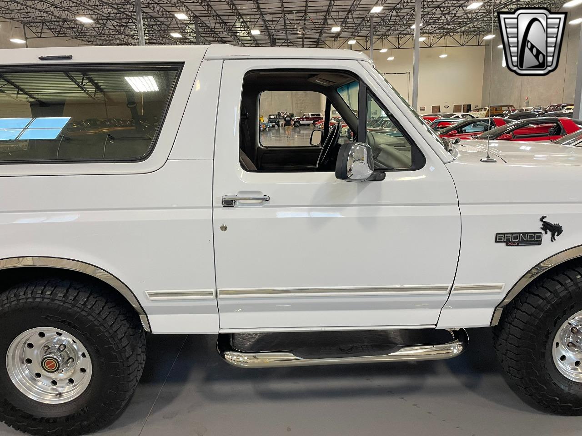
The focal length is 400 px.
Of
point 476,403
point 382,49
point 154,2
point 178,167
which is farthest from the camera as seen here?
point 382,49

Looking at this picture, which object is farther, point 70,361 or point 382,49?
point 382,49

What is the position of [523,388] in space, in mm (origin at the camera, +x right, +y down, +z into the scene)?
(1357, 994, 2320)

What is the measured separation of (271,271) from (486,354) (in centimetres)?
193

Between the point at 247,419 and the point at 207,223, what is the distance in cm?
125

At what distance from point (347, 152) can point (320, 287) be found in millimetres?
754

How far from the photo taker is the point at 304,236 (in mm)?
2070

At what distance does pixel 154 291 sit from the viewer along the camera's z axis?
2129 millimetres

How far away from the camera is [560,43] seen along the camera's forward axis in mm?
6867

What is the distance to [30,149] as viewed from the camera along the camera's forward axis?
81.4 inches

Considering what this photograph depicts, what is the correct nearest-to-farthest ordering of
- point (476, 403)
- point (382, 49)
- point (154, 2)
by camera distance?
point (476, 403) < point (154, 2) < point (382, 49)

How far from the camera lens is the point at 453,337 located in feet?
8.34

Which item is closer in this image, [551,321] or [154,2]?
[551,321]

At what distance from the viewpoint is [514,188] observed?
2.06 metres

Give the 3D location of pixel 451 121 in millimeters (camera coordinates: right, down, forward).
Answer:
(6462, -3896, 16031)

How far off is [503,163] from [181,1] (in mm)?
22002

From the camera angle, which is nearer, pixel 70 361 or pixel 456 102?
pixel 70 361

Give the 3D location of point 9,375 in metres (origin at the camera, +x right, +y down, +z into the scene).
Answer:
(-1.60, 0.89, 2.26)

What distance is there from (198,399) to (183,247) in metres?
1.15

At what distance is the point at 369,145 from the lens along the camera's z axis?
7.33ft

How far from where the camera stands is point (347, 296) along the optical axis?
2.19 metres

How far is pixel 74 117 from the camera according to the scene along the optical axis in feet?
6.91

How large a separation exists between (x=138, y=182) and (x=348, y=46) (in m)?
33.8
